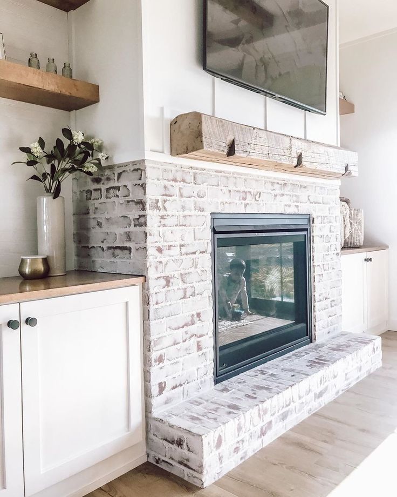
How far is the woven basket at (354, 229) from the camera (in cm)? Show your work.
Opposite edges: (359, 208), (352, 248)
Physical size ≈ 34.7 cm
Size in pixels = √((359 − 352)² + (248 − 208)²) = 41 px
Focal length ≈ 440 px
Depth = focal length × physical size / size in pixels = 440 × 34.7 / 41 = 372.4 cm
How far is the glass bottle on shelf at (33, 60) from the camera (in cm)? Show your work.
Opposite edges: (33, 52), (33, 68)
Physical size ≈ 7.0 cm
Size in pixels = 68 − 52 = 16 px
Depth = focal length × physical size / size in pixels = 440 × 7.0 / 16 = 192.5 cm
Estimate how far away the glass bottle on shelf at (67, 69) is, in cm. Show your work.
Opposite edges: (67, 62), (67, 78)
Physical size ≈ 7.3 cm
Size in pixels = 78 − 62 = 16 px
Depth = focal length × physical size / size in pixels = 440 × 7.3 / 16 = 200.8 cm
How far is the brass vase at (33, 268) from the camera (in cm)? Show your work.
Opposite edges: (18, 268), (49, 268)
Physical size ≈ 13.1 cm
Size in pixels = 49 − 18 = 31 px
Depth = focal length × physical size / size in pixels = 440 × 13.1 / 31 = 185.9 cm
